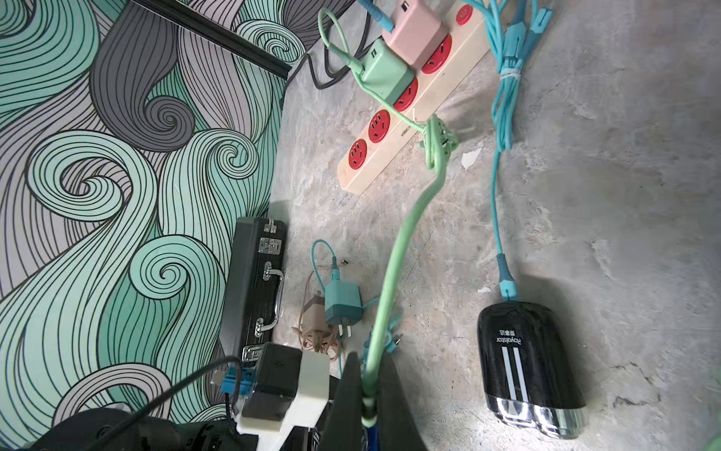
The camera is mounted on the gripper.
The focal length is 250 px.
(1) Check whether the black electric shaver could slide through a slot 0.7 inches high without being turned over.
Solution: No
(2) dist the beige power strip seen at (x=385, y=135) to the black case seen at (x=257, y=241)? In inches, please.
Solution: Approx. 13 inches
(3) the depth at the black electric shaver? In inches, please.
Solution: Approx. 6 inches
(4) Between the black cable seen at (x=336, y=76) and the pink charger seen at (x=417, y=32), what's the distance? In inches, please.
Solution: Approx. 11 inches
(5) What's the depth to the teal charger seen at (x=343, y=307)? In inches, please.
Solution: Approx. 12 inches
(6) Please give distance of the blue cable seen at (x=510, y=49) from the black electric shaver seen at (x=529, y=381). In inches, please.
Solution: Approx. 8 inches
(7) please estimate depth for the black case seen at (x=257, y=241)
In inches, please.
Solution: Approx. 20 inches
